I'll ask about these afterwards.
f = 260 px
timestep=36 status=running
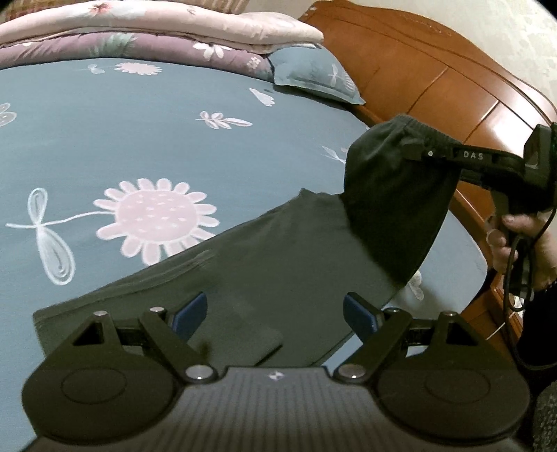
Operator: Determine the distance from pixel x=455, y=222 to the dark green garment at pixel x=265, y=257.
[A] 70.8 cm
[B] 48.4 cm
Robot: A
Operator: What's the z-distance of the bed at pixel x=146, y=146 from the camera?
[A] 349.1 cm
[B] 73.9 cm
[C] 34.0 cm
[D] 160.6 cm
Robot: C
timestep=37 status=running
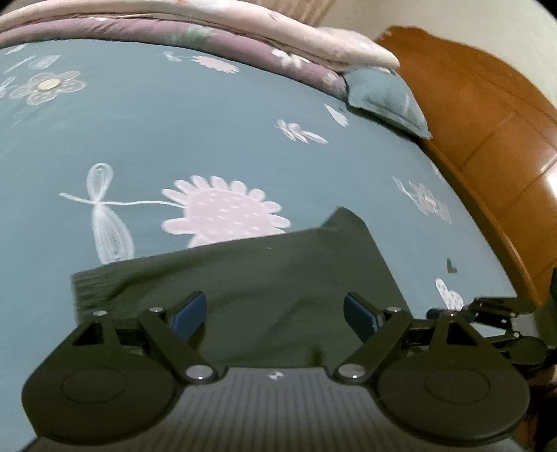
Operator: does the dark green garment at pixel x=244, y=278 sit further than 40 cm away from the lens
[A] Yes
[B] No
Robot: B
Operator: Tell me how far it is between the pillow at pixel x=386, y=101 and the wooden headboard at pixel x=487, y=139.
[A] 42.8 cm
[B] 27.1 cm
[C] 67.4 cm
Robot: A
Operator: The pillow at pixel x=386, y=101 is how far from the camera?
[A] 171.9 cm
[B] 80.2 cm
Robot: B
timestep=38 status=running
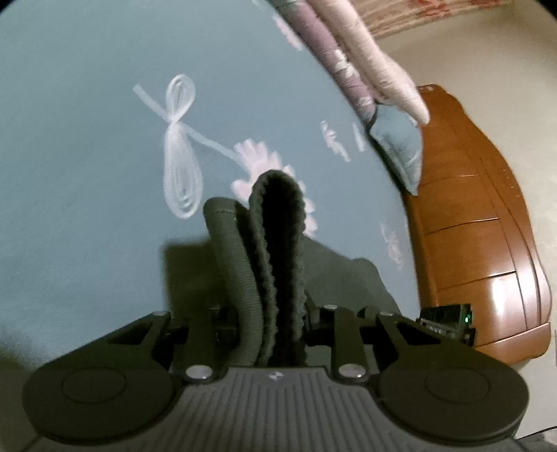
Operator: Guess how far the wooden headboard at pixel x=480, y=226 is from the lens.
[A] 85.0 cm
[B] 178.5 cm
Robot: A
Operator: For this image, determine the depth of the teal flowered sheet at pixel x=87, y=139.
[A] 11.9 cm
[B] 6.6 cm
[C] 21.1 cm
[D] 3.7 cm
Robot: A
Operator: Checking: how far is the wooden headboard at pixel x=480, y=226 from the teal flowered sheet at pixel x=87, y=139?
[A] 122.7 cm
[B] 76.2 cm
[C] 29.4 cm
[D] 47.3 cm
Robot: A
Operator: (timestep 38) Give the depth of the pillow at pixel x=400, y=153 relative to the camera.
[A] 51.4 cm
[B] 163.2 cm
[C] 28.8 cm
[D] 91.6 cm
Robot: D
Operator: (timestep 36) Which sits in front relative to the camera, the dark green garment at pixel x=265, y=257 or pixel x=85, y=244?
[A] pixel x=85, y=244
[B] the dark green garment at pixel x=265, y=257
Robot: A
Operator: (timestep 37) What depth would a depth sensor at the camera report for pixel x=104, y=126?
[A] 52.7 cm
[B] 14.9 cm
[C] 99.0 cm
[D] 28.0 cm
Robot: D
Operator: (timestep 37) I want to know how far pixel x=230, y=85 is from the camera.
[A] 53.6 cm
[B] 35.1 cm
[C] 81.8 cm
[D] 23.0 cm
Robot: A
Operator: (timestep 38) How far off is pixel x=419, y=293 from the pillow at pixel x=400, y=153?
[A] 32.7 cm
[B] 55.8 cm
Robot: B
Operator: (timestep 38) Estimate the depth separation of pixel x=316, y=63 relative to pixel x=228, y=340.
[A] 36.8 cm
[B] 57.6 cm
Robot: B
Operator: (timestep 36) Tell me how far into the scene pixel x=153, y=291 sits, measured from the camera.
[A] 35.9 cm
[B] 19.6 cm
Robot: B
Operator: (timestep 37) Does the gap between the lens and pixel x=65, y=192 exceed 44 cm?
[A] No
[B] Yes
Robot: A
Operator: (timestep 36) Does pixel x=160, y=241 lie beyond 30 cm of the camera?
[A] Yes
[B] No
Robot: B
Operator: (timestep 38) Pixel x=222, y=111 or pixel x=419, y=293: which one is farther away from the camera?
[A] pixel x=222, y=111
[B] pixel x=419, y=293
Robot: B
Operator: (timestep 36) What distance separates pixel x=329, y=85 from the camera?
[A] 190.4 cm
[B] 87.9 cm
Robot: B
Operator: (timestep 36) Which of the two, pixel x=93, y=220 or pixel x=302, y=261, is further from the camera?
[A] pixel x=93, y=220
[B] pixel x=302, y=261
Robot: B
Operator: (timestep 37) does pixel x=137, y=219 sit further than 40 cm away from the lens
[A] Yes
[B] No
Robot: B
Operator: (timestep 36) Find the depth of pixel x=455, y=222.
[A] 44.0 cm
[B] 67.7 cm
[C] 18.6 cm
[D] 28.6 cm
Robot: B
